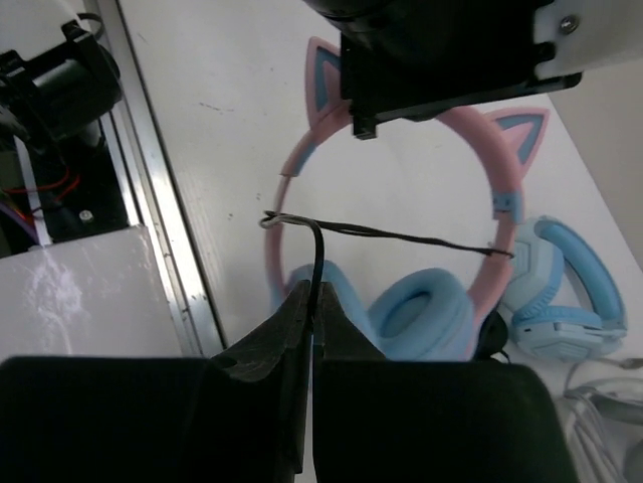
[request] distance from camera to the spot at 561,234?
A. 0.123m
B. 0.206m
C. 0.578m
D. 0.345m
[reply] C. 0.578m
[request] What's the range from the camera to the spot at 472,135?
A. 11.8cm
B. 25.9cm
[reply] B. 25.9cm
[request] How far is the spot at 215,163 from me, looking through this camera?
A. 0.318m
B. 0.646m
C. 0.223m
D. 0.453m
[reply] D. 0.453m
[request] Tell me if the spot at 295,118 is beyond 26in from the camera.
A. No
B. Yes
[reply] A. No
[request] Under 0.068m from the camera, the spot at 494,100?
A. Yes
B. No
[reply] B. No
